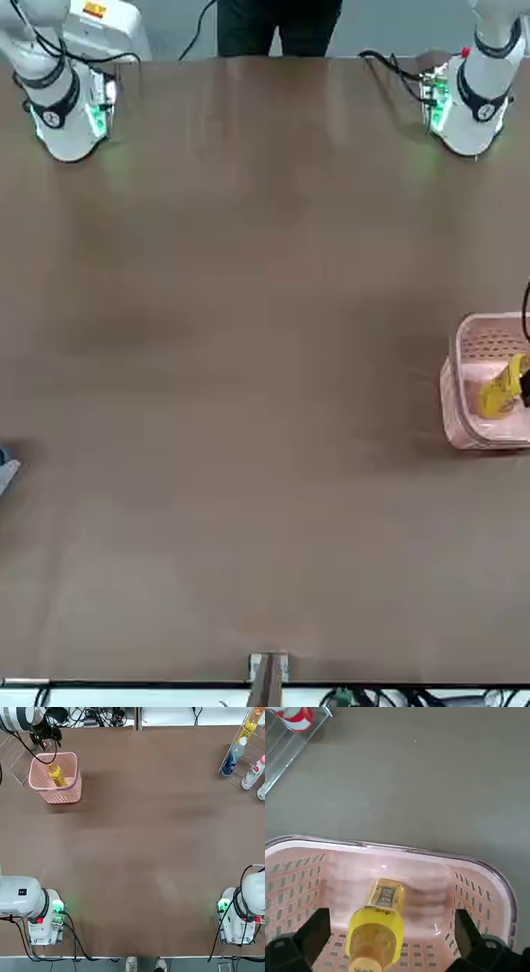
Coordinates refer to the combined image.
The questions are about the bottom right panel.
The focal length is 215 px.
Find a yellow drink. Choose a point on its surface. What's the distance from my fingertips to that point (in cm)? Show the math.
Where the fingertips would meet: pixel (393, 912), depth ~ 15.6 cm
Yellow drink: pixel (377, 921), depth ~ 22.1 cm
Ahead = object depth - fingertip depth = 22.1 - 15.6 = 6.5 cm
Right of the fingertips ~ -2.0 cm
Down from the fingertips ~ 3.1 cm
Distance = sqrt(ahead**2 + right**2 + down**2) = sqrt(6.5**2 + (-2.0)**2 + 3.1**2) = 7.5 cm
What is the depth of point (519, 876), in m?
0.400
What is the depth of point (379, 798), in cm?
39.1
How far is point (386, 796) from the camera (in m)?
0.391
